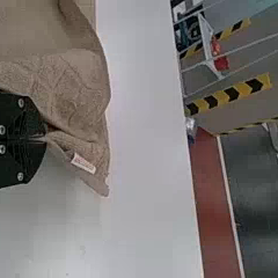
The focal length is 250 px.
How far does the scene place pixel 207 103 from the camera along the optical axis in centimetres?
232.0

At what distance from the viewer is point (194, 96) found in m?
2.387

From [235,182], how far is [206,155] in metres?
0.813

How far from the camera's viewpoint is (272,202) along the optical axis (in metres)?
4.454

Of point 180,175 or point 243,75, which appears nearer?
point 180,175

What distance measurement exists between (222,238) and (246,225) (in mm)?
768

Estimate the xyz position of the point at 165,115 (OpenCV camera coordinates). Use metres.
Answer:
(0.049, -0.045, 0.476)

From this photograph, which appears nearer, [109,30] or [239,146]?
[109,30]

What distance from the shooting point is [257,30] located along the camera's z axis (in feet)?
7.143

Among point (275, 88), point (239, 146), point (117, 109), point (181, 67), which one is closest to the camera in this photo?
point (117, 109)

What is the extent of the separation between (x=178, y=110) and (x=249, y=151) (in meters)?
4.125

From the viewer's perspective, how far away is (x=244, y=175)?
366.4cm

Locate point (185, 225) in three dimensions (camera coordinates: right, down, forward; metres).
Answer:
(0.078, 0.144, 0.423)

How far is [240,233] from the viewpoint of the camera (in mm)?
2913

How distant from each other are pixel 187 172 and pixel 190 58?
2.302 m

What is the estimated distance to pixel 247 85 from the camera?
2.103m

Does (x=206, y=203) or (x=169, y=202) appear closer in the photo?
(x=169, y=202)

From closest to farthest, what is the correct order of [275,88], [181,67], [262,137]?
[275,88] → [181,67] → [262,137]

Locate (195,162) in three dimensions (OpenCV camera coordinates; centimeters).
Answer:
(54.8, 23.2, 248.8)

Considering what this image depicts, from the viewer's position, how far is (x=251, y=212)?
11.261 feet

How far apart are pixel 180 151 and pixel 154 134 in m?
0.077

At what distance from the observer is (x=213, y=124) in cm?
267.5

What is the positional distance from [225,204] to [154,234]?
2665mm
